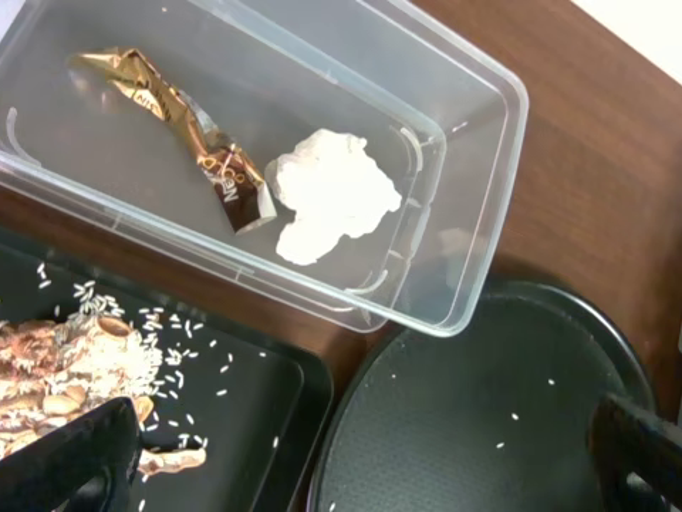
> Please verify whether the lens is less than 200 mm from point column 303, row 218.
nope
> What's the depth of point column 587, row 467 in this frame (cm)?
42.0 cm
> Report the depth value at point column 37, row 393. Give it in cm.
27.8 cm
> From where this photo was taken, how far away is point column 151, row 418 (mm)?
307 mm
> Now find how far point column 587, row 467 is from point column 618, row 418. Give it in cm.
41.9 cm
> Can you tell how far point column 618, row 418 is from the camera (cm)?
8.2 cm
